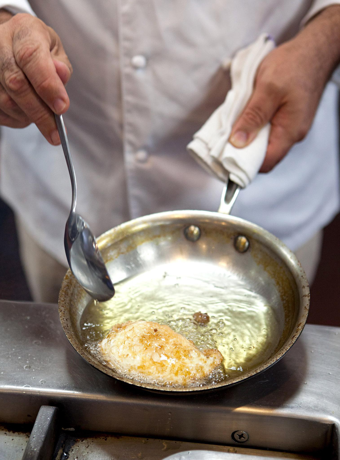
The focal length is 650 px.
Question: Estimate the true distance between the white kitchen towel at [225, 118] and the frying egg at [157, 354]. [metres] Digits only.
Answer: 0.280

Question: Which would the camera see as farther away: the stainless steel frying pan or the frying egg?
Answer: stainless steel frying pan

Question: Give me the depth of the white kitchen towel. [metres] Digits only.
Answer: 0.666

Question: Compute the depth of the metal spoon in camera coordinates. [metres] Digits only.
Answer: 0.559

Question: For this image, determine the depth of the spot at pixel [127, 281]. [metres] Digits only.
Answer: 0.595

